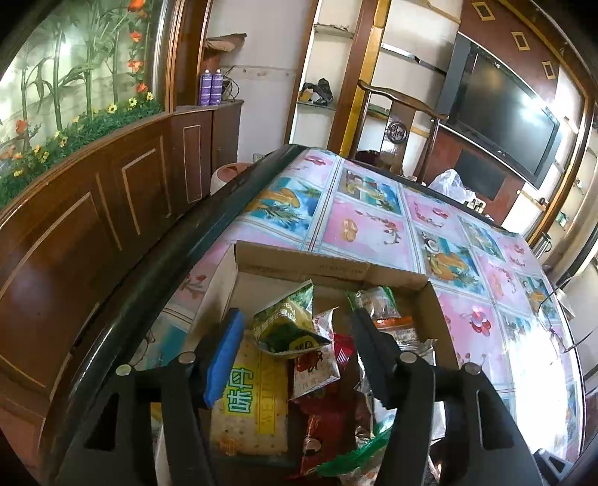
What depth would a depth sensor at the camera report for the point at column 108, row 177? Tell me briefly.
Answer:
Roughly 62.3 cm from the viewpoint.
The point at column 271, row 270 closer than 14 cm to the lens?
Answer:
Nope.
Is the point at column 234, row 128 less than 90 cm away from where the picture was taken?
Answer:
Nope.
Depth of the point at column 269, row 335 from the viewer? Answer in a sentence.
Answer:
That's 13.4 cm.
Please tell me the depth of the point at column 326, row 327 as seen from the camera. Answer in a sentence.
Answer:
It's roughly 15.4 cm from the lens.
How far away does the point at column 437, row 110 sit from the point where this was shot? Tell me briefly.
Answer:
Estimated at 99.0 cm.
